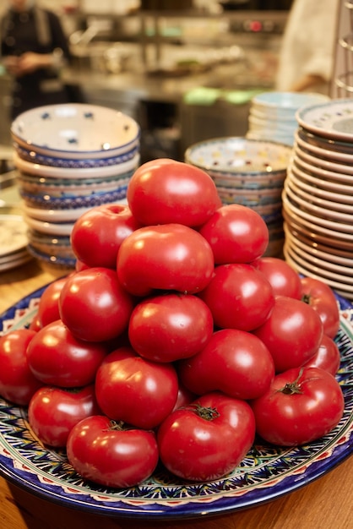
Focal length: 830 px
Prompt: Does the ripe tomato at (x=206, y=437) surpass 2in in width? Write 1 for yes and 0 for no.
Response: 1

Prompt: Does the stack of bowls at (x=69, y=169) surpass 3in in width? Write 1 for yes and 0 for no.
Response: 1

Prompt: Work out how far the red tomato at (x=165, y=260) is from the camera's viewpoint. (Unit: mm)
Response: 685mm

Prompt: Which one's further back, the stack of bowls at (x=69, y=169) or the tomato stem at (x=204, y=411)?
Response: the stack of bowls

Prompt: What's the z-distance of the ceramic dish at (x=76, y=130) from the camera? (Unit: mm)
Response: 1113mm

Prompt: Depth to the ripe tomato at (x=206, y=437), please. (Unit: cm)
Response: 67.3cm

